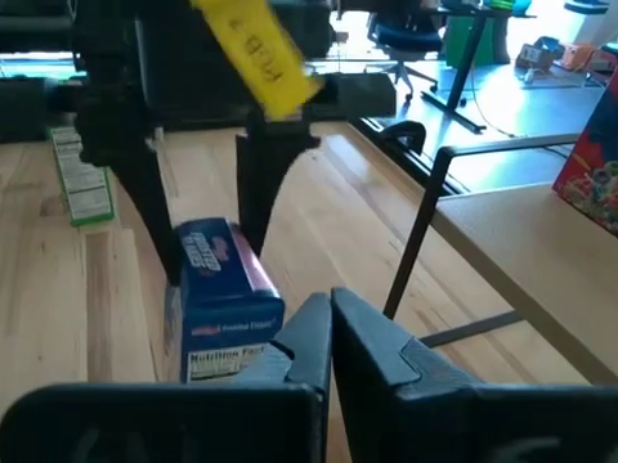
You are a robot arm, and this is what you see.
<question>I want the depth gap: how far behind pixel (310,317) is pixel (475,246)?</question>
<answer>5.2 inches</answer>
<question>For this image, determine the depth of pixel (81,345).</question>
<answer>12.1 inches</answer>
<question>Which is closer to where the photo was taken from, pixel (401,332) or pixel (480,102)?</question>
<answer>Pixel (401,332)</answer>
<question>What's the distance from my viewpoint to pixel (46,202)?</question>
<answer>17.4 inches</answer>
<question>Looking at this photo, what's the depth of pixel (385,290)?</question>
<answer>15.6 inches</answer>
<question>What is the Euclidean distance between pixel (480,102) and pixel (475,246)?</question>
<answer>141.4 inches</answer>
<question>Pixel (46,202) is how far from pixel (81,345)?</question>
<answer>8.4 inches</answer>
